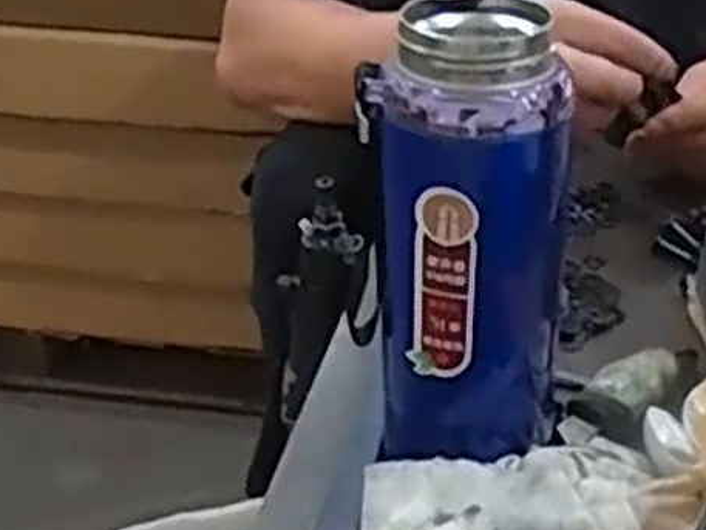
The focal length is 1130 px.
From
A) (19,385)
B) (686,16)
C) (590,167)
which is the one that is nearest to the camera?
(590,167)

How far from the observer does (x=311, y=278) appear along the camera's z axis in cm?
75.4

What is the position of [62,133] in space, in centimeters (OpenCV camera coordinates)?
(-36.8, -16.8, 148.3)

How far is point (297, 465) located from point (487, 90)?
218 millimetres

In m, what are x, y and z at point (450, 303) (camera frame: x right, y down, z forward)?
(0.040, 0.016, 0.465)

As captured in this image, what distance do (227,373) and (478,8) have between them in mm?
1199

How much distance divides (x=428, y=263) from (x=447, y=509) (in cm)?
10.4

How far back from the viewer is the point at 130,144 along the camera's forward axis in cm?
148.6

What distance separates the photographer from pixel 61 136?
148.8 centimetres

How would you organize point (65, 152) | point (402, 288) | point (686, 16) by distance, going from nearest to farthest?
1. point (402, 288)
2. point (686, 16)
3. point (65, 152)

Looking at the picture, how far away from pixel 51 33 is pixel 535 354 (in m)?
1.04

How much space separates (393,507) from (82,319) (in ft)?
3.92

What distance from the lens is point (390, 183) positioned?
46.2 centimetres

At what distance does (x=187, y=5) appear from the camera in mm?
1381

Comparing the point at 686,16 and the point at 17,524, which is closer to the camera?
the point at 686,16

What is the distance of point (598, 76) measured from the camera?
0.69m

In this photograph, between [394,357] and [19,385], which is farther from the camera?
[19,385]

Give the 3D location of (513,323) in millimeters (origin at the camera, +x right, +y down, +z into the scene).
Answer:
(72, 26, 506)

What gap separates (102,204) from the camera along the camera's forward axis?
1.53m

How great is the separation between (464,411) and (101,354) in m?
1.19

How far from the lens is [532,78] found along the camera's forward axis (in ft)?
1.42

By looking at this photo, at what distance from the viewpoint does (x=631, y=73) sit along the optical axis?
70.6cm

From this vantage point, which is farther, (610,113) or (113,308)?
(113,308)
